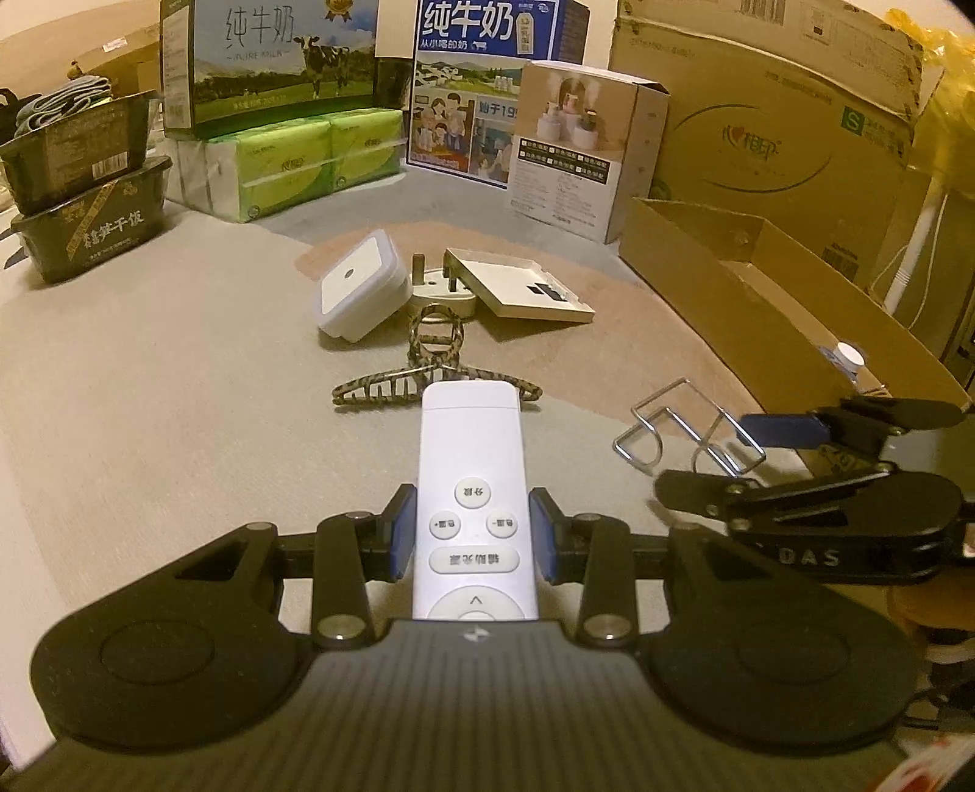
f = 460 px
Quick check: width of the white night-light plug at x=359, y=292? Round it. 7 centimetres.
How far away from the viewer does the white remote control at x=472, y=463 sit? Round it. 15 centimetres.
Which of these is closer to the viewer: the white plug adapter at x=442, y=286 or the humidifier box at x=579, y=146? The white plug adapter.
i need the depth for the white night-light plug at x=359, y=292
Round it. 25 centimetres.
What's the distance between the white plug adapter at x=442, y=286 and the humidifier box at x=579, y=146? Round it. 24 centimetres.
